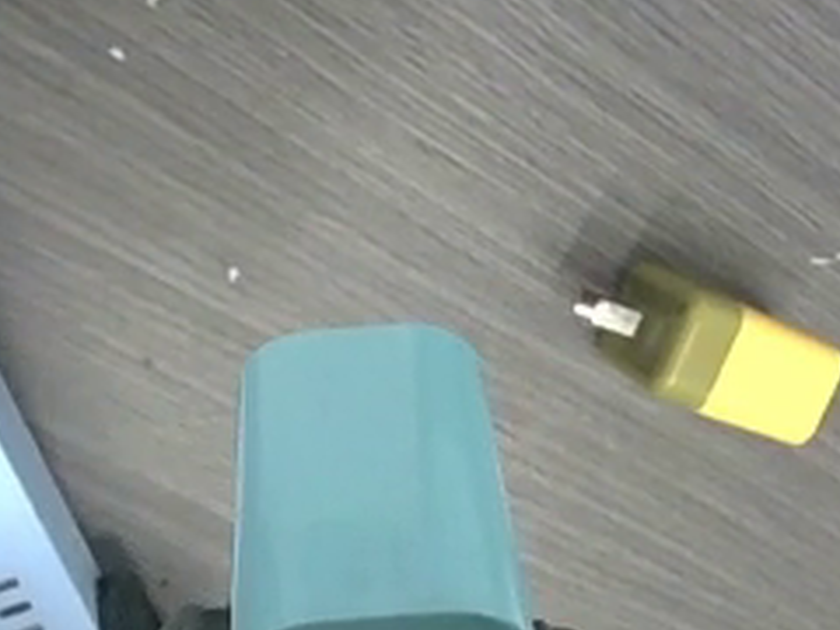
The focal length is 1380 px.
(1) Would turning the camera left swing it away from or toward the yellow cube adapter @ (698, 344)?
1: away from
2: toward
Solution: 1
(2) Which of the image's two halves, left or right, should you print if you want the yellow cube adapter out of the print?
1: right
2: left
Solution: 2
